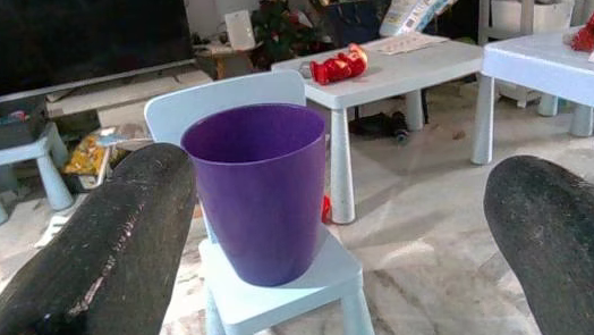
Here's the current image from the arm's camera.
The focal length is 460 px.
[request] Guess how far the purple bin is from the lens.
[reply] Depth: 81.4 cm.
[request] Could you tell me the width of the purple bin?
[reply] Maybe 22.5 cm.
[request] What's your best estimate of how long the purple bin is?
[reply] It comes to about 35.6 cm.
